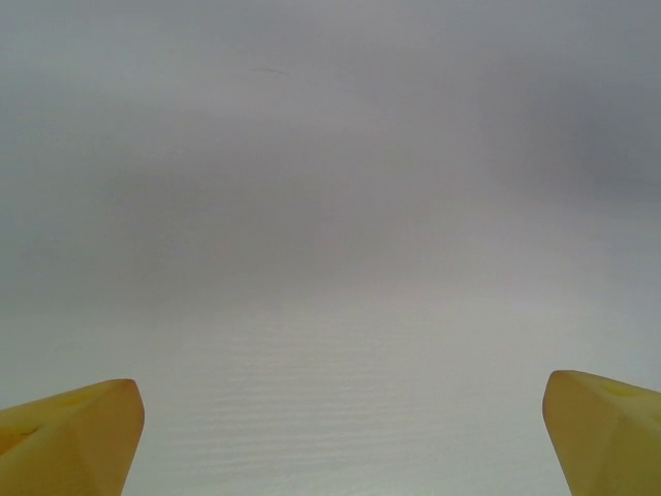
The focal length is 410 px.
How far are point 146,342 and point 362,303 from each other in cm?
11.2

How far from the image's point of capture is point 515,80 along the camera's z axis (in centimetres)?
32.4

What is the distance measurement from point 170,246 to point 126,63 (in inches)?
3.93

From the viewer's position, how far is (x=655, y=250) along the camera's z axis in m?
0.343

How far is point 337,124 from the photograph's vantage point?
0.819 feet

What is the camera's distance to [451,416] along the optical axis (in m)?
0.234

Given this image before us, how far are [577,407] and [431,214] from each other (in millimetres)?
189

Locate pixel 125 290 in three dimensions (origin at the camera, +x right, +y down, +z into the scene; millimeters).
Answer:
(-93, 20, 186)

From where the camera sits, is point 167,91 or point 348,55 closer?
point 167,91

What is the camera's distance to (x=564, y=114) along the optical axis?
338 mm

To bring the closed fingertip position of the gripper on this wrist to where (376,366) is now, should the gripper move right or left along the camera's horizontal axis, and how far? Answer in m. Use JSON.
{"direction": "right", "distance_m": 0.025}

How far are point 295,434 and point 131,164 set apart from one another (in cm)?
15.6

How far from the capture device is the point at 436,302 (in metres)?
0.248

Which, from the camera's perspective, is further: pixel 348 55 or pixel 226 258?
pixel 348 55

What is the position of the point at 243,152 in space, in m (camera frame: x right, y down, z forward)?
(-0.046, -0.053, 0.223)

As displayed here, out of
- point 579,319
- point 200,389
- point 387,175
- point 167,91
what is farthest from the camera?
point 579,319

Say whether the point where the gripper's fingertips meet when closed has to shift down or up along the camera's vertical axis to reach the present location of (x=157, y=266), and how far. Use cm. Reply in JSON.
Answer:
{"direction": "up", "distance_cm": 2.6}

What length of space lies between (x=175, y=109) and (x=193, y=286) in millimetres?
95

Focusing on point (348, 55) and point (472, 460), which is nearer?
point (472, 460)

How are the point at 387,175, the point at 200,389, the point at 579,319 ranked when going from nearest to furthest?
the point at 200,389, the point at 387,175, the point at 579,319

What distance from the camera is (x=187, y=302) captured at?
19.5cm

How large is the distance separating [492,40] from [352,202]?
0.200 meters

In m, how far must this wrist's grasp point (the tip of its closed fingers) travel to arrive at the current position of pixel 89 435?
0.050

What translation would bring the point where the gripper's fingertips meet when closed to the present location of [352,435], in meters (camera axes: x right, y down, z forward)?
(0.011, 0.063, 0.117)

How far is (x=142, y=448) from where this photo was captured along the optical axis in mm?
174

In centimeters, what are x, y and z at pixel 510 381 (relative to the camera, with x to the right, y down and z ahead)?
(11.7, 8.5, 25.6)

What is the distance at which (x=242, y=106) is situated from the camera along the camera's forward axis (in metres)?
0.228
